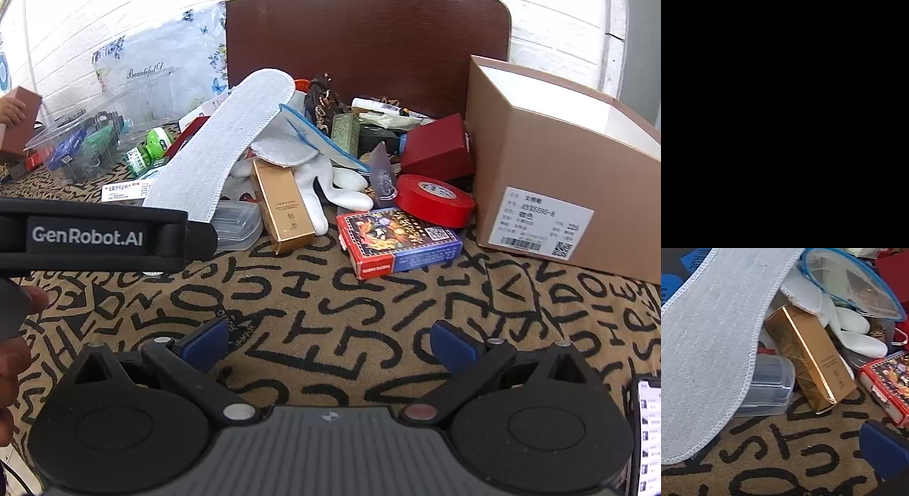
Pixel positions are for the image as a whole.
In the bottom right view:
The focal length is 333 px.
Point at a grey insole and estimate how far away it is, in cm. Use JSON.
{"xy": [713, 316], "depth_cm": 21.1}
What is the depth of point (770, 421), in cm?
23.0
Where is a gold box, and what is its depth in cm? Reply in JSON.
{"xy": [814, 360], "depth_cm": 23.1}
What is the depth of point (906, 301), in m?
0.310
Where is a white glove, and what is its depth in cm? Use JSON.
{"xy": [848, 325], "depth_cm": 29.2}
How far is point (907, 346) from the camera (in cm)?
27.8
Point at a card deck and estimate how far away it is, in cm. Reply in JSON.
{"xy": [908, 385], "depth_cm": 25.2}
